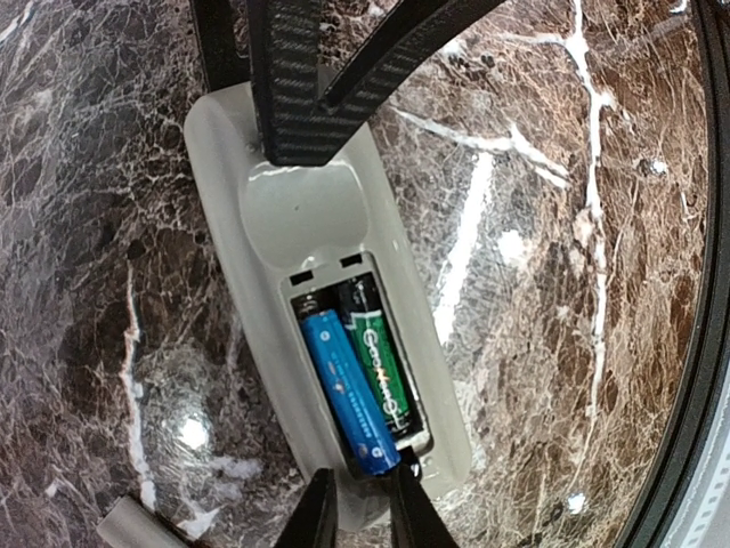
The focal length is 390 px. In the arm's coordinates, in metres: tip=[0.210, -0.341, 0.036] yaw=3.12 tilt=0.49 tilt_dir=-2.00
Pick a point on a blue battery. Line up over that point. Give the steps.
Blue battery: pixel (358, 413)
Spot straight below the gripper: (348, 449)
Offset right in the picture ≈ -0.001 m
Offset up in the picture ≈ 0.020 m
Picture right, in the arm's axes = (cos(yaw), sin(yaw)) = (cos(3.12), sin(3.12)) = (-1.000, 0.022)
Picture up, in the arm's axes = (-sin(yaw), cos(yaw)) = (-0.022, -1.000)
Move = offset right × picture right + offset up × picture up = -0.001 × (-1.000, 0.022) + 0.020 × (-0.022, -1.000) = (0.001, -0.020) m
New position = tip + move = (0.210, -0.341) + (0.001, -0.020) = (0.211, -0.361) m
Length of the move = √(0.001² + (-0.020)²) = 0.02002 m
Lined up before the move (within 0.02 m)? 0.02002 ≥ 0.02, so no
